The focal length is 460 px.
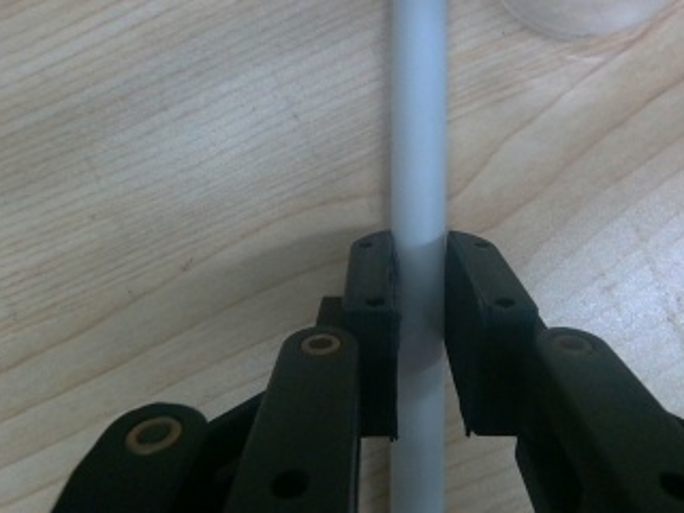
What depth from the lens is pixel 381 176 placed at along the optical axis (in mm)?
109

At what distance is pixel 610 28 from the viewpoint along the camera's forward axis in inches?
3.92

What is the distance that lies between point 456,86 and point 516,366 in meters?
0.067

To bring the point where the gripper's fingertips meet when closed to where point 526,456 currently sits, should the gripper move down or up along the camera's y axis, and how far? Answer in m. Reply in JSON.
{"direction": "down", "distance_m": 0.026}

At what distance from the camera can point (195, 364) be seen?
0.116 m

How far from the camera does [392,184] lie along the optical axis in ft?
0.329

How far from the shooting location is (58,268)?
119 millimetres

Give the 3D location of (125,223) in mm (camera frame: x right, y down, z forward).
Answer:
(-53, -8, 117)

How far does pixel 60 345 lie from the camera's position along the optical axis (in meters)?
0.120

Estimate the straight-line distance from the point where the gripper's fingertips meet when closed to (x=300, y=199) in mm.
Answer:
35

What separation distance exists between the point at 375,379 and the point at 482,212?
5.1 centimetres

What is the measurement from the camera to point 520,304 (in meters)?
0.072

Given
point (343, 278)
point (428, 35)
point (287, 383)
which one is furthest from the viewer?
point (343, 278)

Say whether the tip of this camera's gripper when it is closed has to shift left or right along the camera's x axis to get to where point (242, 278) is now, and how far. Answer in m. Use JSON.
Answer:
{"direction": "left", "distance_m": 0.042}

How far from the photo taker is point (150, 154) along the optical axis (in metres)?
0.115

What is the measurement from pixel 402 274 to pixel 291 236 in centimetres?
3.3

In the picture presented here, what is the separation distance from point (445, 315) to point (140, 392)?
79mm

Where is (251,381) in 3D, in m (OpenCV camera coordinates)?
(-0.022, 0.031, 0.115)

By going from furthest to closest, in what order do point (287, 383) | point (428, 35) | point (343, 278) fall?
point (343, 278), point (428, 35), point (287, 383)

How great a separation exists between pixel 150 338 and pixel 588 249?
108 millimetres

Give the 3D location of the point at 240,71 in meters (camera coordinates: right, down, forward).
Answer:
(-0.024, -0.044, 0.112)

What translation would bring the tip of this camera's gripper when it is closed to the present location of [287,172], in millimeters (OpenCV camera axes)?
(-31, -27, 0)

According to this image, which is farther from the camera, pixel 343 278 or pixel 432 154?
pixel 343 278

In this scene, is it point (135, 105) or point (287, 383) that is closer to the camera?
point (287, 383)

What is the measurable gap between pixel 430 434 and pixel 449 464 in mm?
13

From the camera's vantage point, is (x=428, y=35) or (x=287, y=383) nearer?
(x=287, y=383)

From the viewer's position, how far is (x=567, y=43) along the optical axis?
10.3 cm
